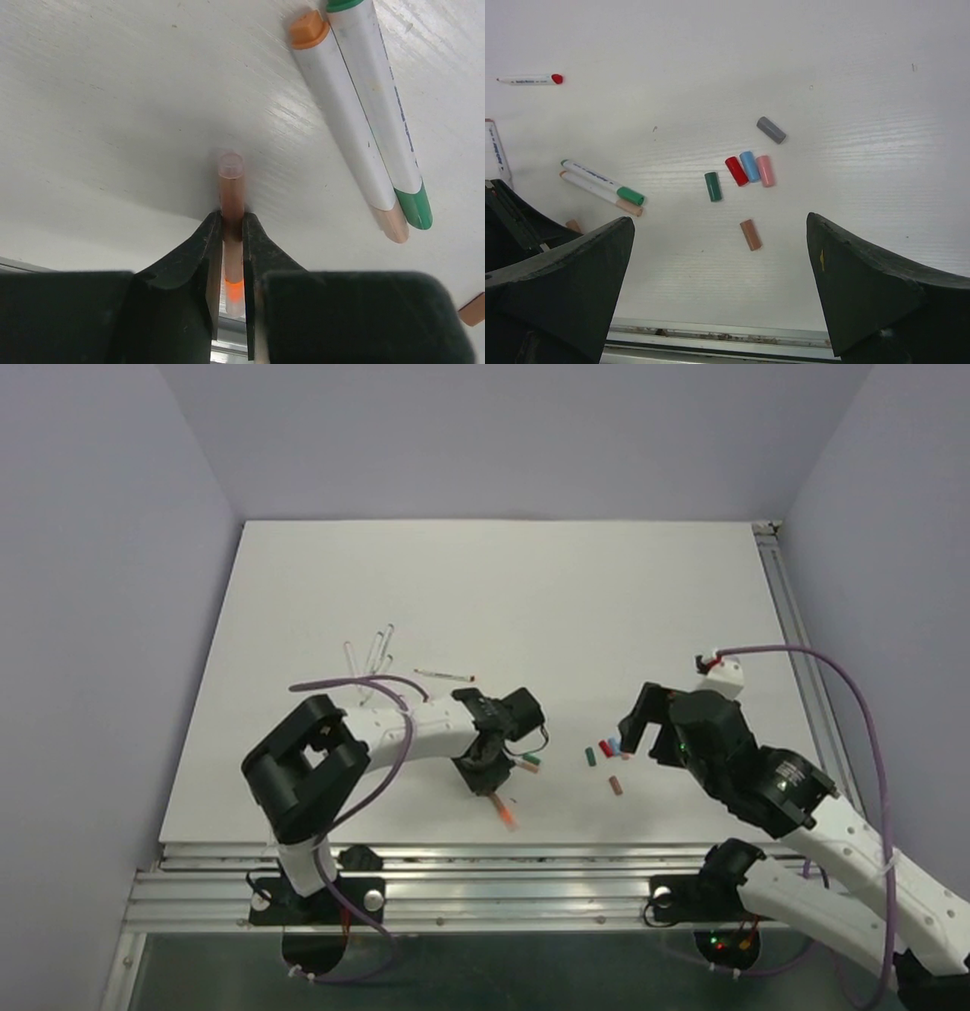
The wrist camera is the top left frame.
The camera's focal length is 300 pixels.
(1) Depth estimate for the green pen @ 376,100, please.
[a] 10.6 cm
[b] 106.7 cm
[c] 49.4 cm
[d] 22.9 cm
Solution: a
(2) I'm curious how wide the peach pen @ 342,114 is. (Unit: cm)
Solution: 1.4 cm
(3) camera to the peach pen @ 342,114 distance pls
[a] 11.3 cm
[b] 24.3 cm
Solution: a
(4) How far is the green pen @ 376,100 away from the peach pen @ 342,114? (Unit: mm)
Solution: 13 mm
